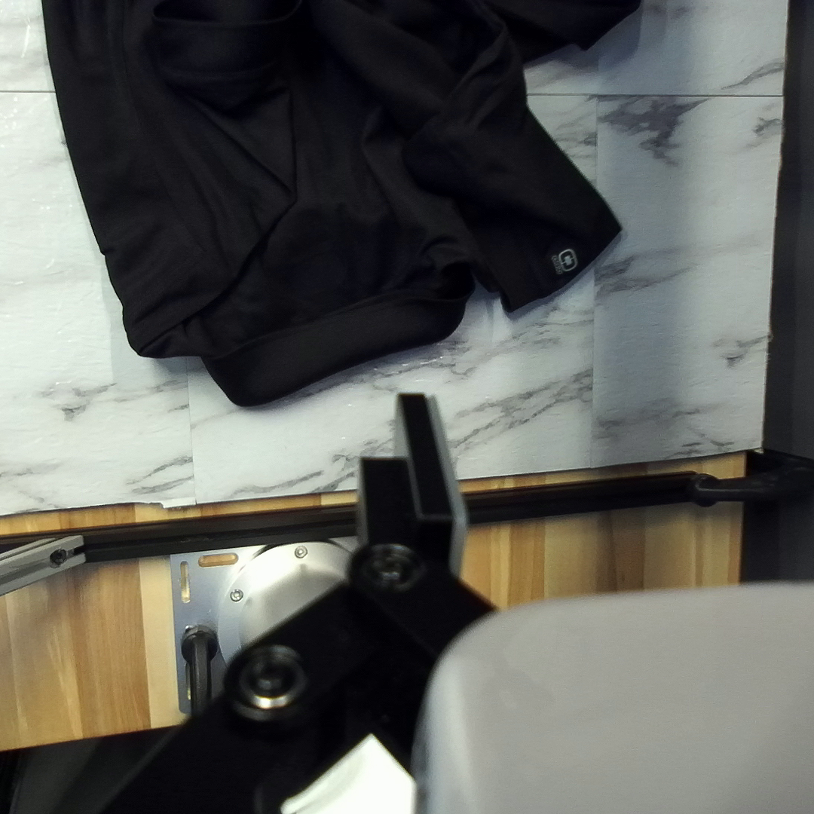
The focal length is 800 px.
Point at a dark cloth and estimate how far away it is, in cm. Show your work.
Location: (325, 173)
Edges: (91, 222), (523, 81)
Size in pixels = sqrt((523 - 91)^2 + (222 - 81)^2) = 454 px
True size: about 30.0 cm
Distance from the camera = focal length * true size / size in pixels = 800 * 30.0 / 454 = 52.9 cm
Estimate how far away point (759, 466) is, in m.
0.646
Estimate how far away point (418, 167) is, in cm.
53.2
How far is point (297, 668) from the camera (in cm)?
9.4
